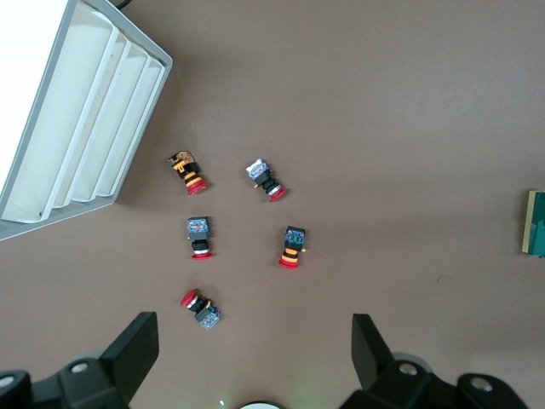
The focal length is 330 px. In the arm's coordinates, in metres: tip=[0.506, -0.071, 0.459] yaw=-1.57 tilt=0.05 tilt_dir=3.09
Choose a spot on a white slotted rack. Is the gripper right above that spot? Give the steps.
White slotted rack: pixel (81, 119)
Where the gripper would land: (270, 207)
Offset right in the image ≈ -0.229 m
Offset up in the image ≈ 0.142 m
Image right, in the arm's axes = (cos(yaw), sin(yaw)) = (cos(-1.57), sin(-1.57)) = (0.001, -1.000)
Image up, in the arm's axes = (-sin(yaw), cos(yaw)) = (1.000, 0.001)
Move = offset right * image right + offset up * image up = -0.229 * (0.001, -1.000) + 0.142 * (1.000, 0.001) = (0.142, 0.229) m
New position = tip + move = (0.506, -0.071) + (0.142, 0.229) = (0.648, 0.158) m
Length of the move = sqrt(0.142^2 + 0.229^2) = 0.269 m
Lined up (within 0.02 m)? 0.269 >= 0.02, so no
